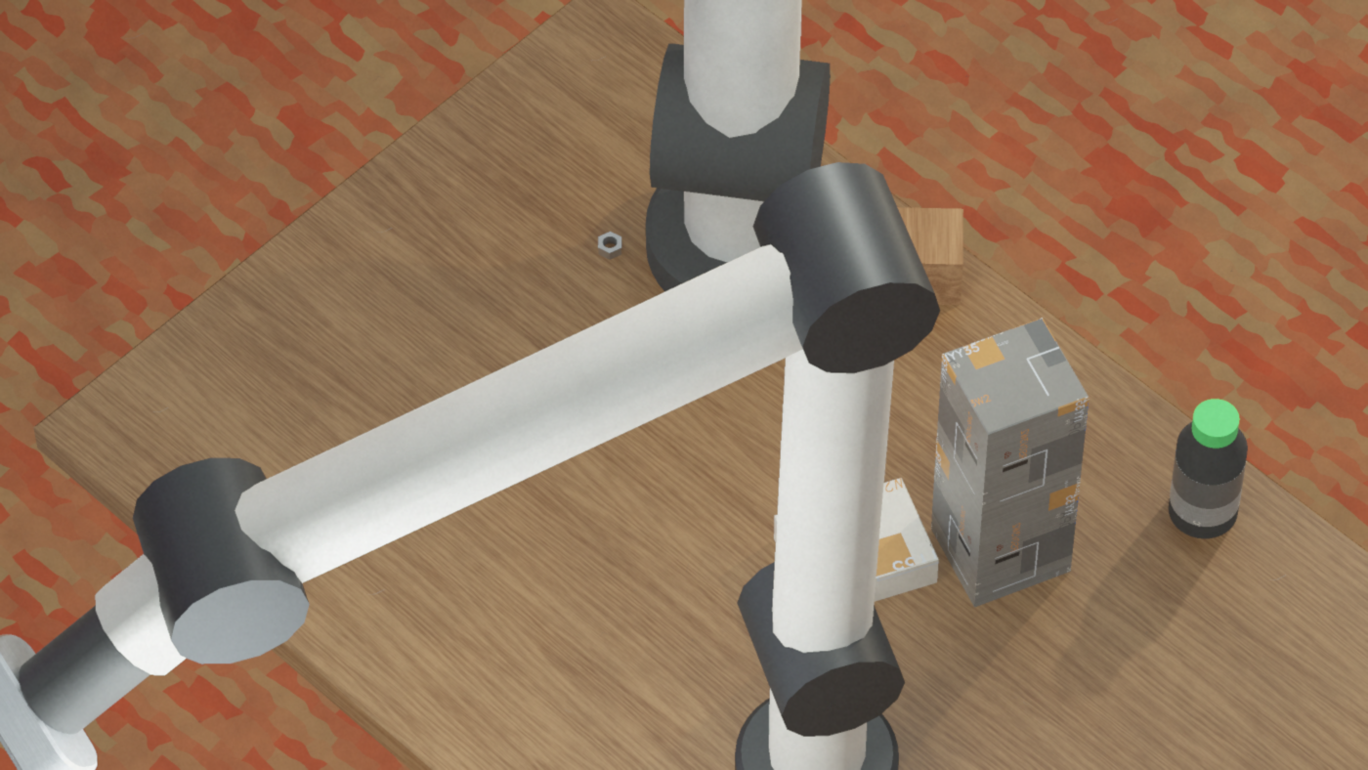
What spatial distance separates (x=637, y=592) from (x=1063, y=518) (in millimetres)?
288

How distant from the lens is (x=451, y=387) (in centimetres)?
342.9

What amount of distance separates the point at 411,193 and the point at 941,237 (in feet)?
1.242

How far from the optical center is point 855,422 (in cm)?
286.7

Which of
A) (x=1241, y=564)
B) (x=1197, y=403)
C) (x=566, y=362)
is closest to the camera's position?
(x=566, y=362)

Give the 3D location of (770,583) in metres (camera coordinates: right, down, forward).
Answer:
(0.053, 0.123, 3.099)

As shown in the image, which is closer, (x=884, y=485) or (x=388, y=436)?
(x=388, y=436)

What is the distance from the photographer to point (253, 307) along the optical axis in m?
3.468

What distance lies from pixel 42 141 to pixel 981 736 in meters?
1.498

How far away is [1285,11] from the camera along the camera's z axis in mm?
4553

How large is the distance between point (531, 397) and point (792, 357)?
15.7 cm

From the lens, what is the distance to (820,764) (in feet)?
10.415

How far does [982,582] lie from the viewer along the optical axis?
3.302 m

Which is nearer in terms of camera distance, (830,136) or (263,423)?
(263,423)

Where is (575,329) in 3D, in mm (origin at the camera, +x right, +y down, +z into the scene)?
(-75, -38, 3456)

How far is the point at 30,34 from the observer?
14.913ft

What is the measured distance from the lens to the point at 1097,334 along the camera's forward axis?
434.8 cm
